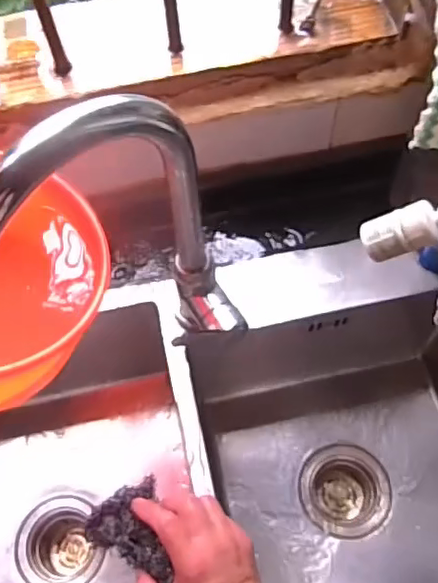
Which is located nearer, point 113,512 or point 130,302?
point 113,512

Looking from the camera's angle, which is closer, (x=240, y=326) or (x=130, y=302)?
(x=240, y=326)

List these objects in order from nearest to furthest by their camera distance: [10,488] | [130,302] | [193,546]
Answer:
1. [193,546]
2. [130,302]
3. [10,488]

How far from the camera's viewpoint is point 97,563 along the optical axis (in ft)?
2.280

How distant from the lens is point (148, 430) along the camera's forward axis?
29.86 inches

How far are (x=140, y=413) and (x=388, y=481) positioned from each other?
0.323 metres

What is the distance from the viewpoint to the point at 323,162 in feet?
2.114

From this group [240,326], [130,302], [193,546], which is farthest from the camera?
[130,302]

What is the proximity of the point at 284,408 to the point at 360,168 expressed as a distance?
1.026 feet

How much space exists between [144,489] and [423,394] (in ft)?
1.374

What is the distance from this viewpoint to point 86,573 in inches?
27.15

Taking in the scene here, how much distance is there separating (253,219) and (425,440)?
35.0 centimetres

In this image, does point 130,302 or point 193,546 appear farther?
point 130,302

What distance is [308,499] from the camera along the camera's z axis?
71.7 cm

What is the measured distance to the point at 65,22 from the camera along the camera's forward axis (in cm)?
64.3

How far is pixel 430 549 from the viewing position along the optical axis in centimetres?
67.8

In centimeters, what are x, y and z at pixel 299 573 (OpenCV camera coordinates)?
(9.1, 32.2, 66.8)

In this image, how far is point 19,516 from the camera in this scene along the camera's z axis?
0.720m

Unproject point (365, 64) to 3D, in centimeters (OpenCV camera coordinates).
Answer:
(14.0, -21.7, 57.0)

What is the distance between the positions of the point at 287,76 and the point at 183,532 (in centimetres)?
41.7

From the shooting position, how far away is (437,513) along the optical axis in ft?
2.277

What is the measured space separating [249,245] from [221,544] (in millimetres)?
310

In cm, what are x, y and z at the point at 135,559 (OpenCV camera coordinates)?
(-6.9, 22.2, 48.2)
